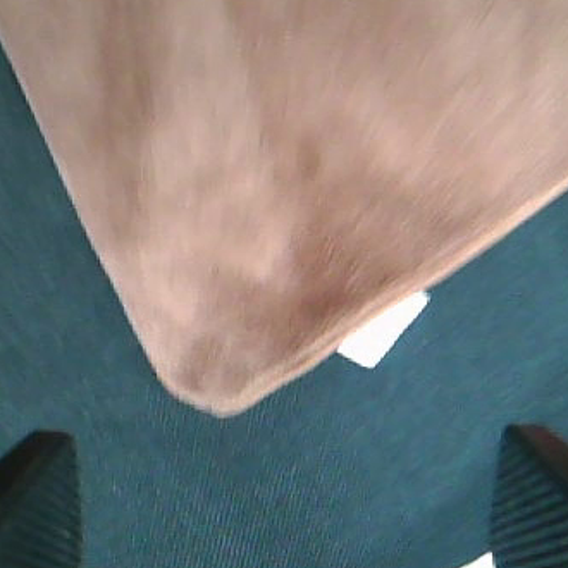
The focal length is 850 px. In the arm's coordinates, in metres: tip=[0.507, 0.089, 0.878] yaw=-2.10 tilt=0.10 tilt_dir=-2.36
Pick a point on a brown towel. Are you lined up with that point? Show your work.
Brown towel: pixel (305, 97)
Spot straight below the gripper: (230, 193)
Error right in the picture ≈ 0.022 m
Error up in the picture ≈ 0.028 m
Picture right, in the arm's axes = (cos(yaw), sin(yaw)) = (cos(-2.10), sin(-2.10)) = (-0.505, -0.863)
Picture up, in the arm's axes = (-sin(yaw), cos(yaw)) = (0.863, -0.505)
Move = error right × picture right + error up × picture up = 0.022 × (-0.505, -0.863) + 0.028 × (0.863, -0.505) = (0.013, -0.033) m
Target = tip + move = (0.507, 0.089) + (0.013, -0.033) = (0.520, 0.056) m
Length of the move = √(0.013² + (-0.033)²) = 0.035 m
Lined up (within 0.02 m)? 0.035 ≥ 0.02, so no
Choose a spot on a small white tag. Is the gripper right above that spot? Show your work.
Small white tag: pixel (365, 346)
Spot straight below the gripper: (230, 193)
Error right in the picture ≈ 0.045 m
Error up in the picture ≈ -0.053 m
Picture right, in the arm's axes = (cos(yaw), sin(yaw)) = (cos(-2.10), sin(-2.10)) = (-0.505, -0.863)
Picture up, in the arm's axes = (-sin(yaw), cos(yaw)) = (0.863, -0.505)
Move = error right × picture right + error up × picture up = 0.045 × (-0.505, -0.863) + (-0.053) × (0.863, -0.505) = (-0.068, -0.012) m
Target = tip + move = (0.507, 0.089) + (-0.068, -0.012) = (0.439, 0.077) m
Length of the move = √((-0.068)² + (-0.012)²) = 0.069 m
Lined up (within 0.02 m)? 0.069 ≥ 0.02, so no
